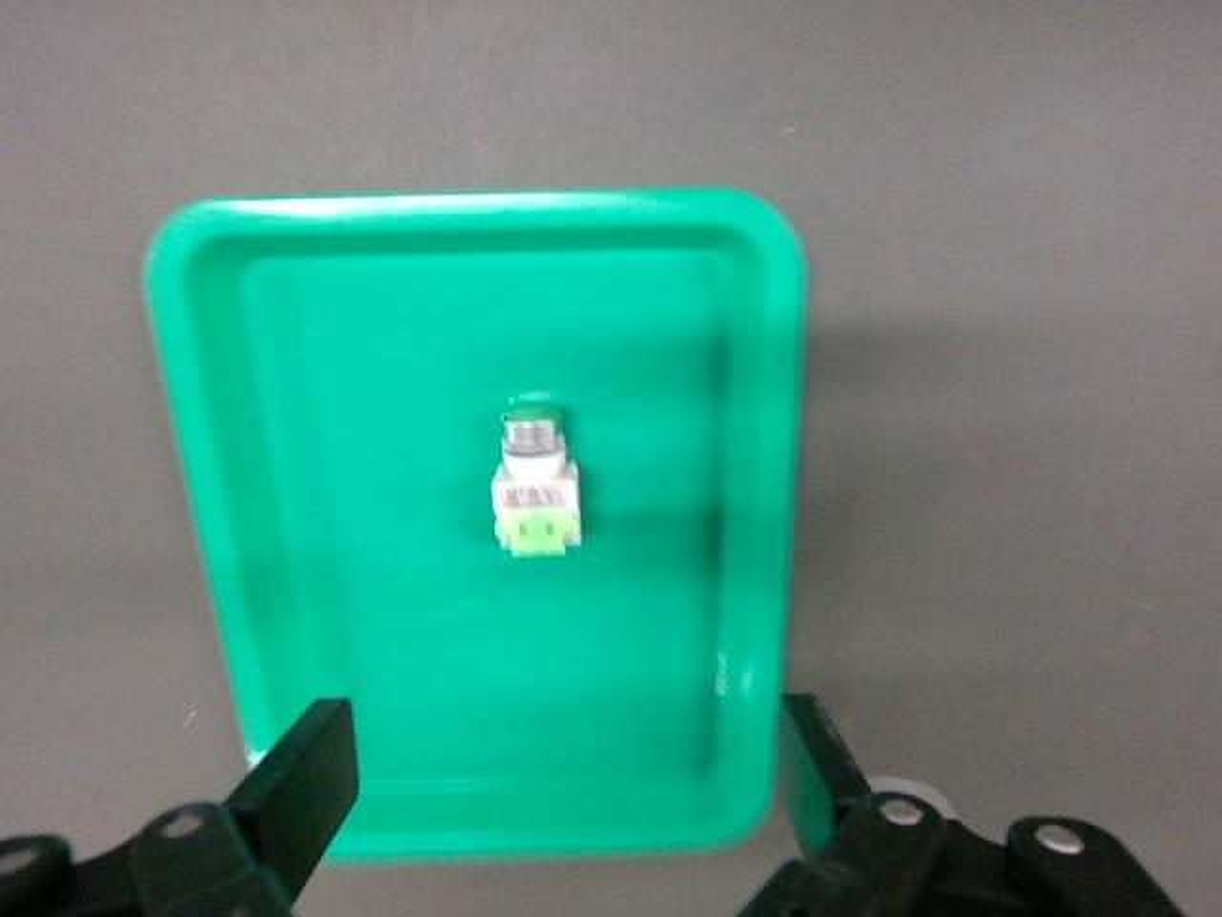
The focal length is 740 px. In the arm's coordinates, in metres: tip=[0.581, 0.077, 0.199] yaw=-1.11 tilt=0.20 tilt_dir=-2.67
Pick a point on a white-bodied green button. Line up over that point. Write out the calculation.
White-bodied green button: at (533, 490)
Going straight down, the gripper lands at: (592, 479)
Gap right in the picture ≈ -0.025 m
Gap up in the picture ≈ 0.004 m
Picture right, in the arm's axes = (cos(yaw), sin(yaw)) = (cos(-1.11), sin(-1.11)) = (0.445, -0.896)
Picture up, in the arm's axes = (-sin(yaw), cos(yaw)) = (0.896, 0.445)
Move = gap right * picture right + gap up * picture up = -0.025 * (0.445, -0.896) + 0.004 * (0.896, 0.445) = (-0.008, 0.024) m
Target = tip + move = (0.581, 0.077) + (-0.008, 0.024) = (0.573, 0.101) m
Length of the move = sqrt((-0.008)^2 + 0.024^2) = 0.025 m
Lined up already (within 0.02 m)? 0.025 >= 0.02, so no
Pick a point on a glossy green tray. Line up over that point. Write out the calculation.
Glossy green tray: at (201, 495)
Going straight down, the gripper lands at: (592, 479)
Gap right in the picture ≈ -0.171 m
Gap up in the picture ≈ 0.006 m (as if seen from straight overhead; perspective puts the point's pixel below the landing spot)
Picture right, in the arm's axes = (cos(yaw), sin(yaw)) = (cos(-1.11), sin(-1.11)) = (0.445, -0.896)
Picture up, in the arm's axes = (-sin(yaw), cos(yaw)) = (0.896, 0.445)
Move = gap right * picture right + gap up * picture up = -0.171 * (0.445, -0.896) + 0.006 * (0.896, 0.445) = (-0.071, 0.156) m
Target = tip + move = (0.581, 0.077) + (-0.071, 0.156) = (0.510, 0.233) m
Length of the move = sqrt((-0.071)^2 + 0.156^2) = 0.171 m
Lined up already (within 0.02 m)? 0.171 >= 0.02, so no
